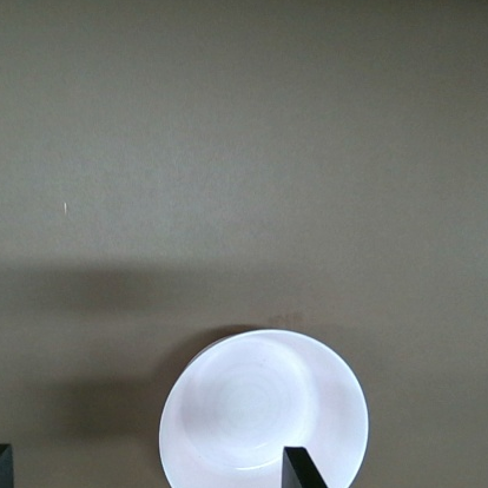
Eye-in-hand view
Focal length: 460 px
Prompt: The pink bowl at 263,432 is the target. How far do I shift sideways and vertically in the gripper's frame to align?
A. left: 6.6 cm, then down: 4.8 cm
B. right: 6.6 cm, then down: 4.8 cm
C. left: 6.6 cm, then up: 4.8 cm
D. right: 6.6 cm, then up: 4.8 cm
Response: B

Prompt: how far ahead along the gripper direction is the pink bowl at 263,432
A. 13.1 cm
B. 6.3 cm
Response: A

